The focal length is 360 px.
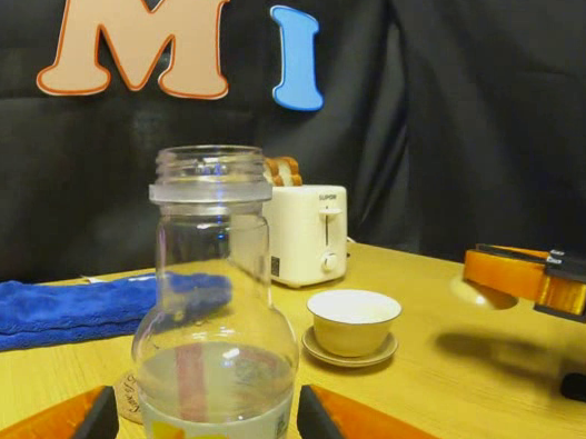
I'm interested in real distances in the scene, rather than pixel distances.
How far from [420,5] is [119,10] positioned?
1110 mm

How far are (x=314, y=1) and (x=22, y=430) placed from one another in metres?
1.13

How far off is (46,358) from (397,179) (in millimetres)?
1117

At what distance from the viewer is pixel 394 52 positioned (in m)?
1.10

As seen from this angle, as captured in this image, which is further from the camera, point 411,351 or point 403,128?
point 403,128

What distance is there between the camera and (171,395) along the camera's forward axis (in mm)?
90

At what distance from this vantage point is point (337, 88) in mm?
938

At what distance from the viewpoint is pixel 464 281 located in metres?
0.30

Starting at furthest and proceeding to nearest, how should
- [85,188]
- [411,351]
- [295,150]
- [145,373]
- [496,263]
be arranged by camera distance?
[295,150]
[85,188]
[411,351]
[496,263]
[145,373]

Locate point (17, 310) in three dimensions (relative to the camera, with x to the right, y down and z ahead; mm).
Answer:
(-298, 113, 293)

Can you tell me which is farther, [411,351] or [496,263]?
[411,351]

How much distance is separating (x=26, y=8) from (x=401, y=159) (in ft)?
3.71

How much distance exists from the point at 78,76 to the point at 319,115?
0.61m

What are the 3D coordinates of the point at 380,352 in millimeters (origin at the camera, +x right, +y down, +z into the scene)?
(88, 139, 309)

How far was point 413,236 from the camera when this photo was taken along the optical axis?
1.21 metres

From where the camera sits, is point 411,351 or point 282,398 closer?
point 282,398

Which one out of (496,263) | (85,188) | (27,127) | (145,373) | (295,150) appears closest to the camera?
(145,373)

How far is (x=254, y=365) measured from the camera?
98 mm

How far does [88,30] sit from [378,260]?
790mm

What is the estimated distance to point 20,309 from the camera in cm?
29.8

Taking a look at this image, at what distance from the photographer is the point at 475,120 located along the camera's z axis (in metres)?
1.04

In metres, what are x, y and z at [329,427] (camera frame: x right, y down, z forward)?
(0.017, 0.081, 0.105)

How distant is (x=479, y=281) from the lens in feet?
0.94
